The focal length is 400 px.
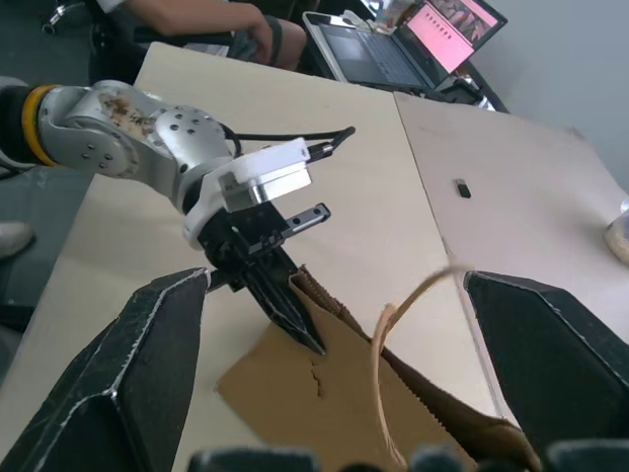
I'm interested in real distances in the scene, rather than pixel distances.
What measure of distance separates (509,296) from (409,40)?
4.163 feet

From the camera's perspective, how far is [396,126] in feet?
2.03

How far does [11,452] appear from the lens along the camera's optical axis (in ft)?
0.17

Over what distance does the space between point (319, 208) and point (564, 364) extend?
20.8cm

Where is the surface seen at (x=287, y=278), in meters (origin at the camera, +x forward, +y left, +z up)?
(0.242, 0.016, -0.025)

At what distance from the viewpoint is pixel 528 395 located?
0.256 ft

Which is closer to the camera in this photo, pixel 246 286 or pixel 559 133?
pixel 246 286

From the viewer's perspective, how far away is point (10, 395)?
26.0 cm

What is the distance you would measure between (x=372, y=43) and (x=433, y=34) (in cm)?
16.9

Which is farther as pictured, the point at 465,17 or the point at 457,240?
the point at 465,17

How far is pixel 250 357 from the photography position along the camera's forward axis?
29.2 centimetres

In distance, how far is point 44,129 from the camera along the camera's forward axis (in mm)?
263

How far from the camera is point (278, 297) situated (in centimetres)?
23.9

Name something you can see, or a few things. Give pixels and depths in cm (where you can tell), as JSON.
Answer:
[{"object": "laptop", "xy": [394, 52], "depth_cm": 115.3}, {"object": "handle", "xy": [378, 351]}, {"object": "seated person", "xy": [223, 25], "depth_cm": 80.1}]

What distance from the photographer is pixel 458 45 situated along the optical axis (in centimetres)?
105.2

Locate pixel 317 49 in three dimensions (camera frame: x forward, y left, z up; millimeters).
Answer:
(1025, -8, 479)

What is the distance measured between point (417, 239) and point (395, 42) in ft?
3.09

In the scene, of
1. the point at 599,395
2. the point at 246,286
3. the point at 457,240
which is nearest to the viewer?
the point at 599,395
